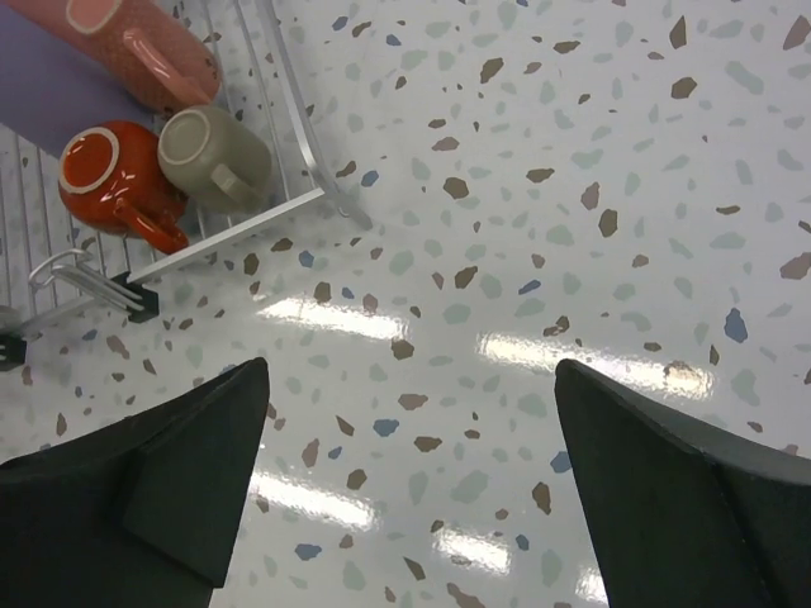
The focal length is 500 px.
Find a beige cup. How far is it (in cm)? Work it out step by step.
Pixel: (209, 155)
Edge pixels: (191, 195), (244, 127)
Apparent span = √((244 − 191)² + (195 − 127)²) = 86 px
True span ≈ 5.9 cm
Depth = focal length × true span ÷ apparent span = 500 × 5.9 ÷ 86 = 34.3 cm
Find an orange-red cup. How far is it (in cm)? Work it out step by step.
Pixel: (114, 186)
Edge pixels: (91, 130), (141, 237)
Apparent span = √((141 − 91)² + (237 − 130)²) = 118 px
True span ≈ 8.2 cm
Depth = focal length × true span ÷ apparent span = 500 × 8.2 ÷ 118 = 34.7 cm
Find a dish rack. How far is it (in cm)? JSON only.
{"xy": [63, 269], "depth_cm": 30.9}
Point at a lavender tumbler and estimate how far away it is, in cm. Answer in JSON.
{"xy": [60, 94], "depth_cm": 34.3}
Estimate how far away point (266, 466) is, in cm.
36.9
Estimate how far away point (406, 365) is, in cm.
35.9
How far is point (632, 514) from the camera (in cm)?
9.7
